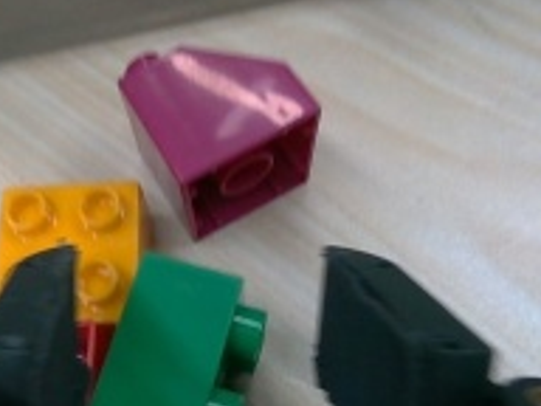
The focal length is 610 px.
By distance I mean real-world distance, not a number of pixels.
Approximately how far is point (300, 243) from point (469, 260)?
3.7 cm

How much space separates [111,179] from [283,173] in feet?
0.14

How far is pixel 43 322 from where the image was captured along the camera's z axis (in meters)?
0.07

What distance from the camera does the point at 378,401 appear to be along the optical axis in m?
0.08

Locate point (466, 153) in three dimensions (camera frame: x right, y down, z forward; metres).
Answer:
(0.045, -0.011, 0.158)

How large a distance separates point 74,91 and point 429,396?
12.7cm

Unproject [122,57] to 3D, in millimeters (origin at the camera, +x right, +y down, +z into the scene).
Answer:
(-41, -40, 168)

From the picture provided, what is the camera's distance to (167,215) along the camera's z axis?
148 mm

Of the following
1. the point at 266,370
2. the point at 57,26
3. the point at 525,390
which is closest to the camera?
the point at 525,390

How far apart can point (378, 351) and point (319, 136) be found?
86mm

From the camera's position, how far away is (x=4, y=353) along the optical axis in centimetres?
6.5

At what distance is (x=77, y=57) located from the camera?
168mm

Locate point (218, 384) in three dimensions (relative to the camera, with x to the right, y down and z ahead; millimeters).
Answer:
(-9, 33, 108)

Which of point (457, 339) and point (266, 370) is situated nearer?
point (457, 339)

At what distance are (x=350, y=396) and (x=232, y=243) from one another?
64 mm

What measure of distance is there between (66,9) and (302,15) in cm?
6.3

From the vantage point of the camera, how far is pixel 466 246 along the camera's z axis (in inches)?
5.81

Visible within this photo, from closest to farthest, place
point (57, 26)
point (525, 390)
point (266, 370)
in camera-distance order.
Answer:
point (525, 390) < point (266, 370) < point (57, 26)

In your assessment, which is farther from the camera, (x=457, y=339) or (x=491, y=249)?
(x=491, y=249)

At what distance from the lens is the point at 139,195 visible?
13.1 cm

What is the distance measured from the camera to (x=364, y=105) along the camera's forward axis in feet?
0.53

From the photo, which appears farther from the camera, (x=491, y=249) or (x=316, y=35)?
(x=316, y=35)

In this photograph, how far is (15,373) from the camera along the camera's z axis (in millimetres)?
64
